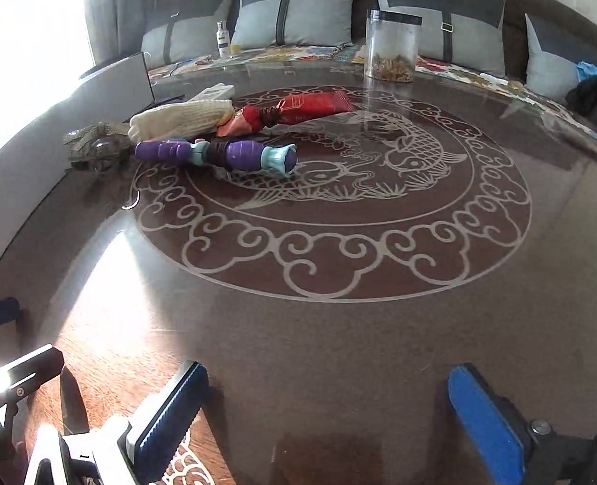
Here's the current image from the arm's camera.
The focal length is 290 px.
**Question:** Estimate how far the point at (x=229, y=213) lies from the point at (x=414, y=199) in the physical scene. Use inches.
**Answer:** Approx. 4.7 in.

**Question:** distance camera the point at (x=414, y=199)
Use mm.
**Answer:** Approx. 177 mm.

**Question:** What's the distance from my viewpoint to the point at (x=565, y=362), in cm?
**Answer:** Approx. 9.0 cm.

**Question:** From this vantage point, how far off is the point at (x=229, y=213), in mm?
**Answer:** Approx. 180 mm.

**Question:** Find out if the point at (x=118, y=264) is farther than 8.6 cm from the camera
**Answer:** Yes.

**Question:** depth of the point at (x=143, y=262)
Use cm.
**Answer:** Approx. 15.9 cm.

